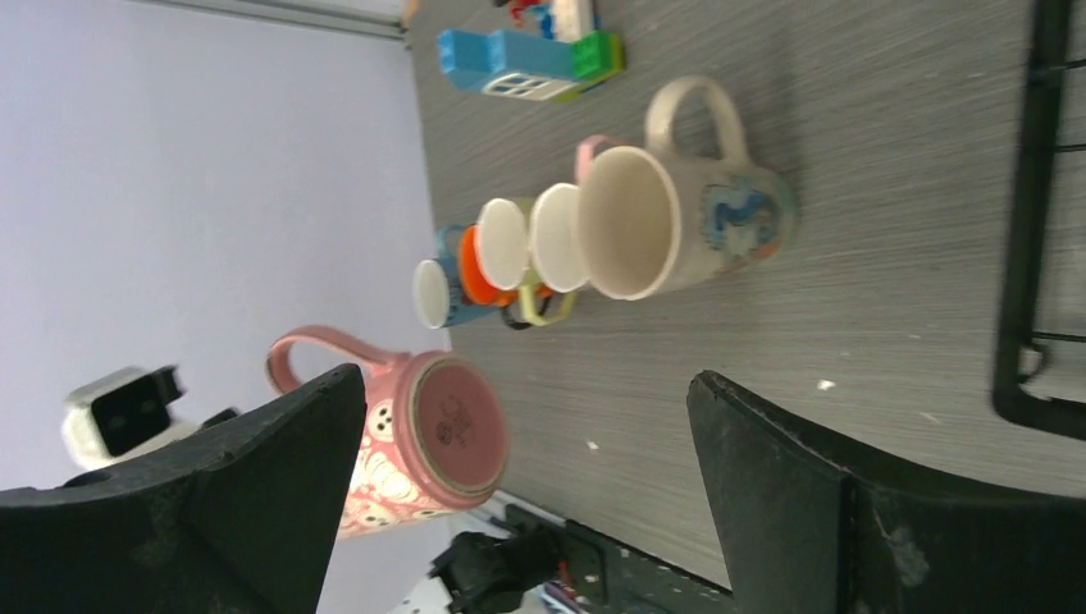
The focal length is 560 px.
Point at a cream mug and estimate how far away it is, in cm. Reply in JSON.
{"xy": [684, 216], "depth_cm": 30.5}
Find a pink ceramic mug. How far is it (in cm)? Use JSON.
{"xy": [436, 438], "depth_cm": 26.2}
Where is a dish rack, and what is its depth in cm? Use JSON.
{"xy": [1046, 415], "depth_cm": 24.5}
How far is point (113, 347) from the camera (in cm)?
68.6
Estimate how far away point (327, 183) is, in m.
0.84
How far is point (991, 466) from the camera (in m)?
0.32
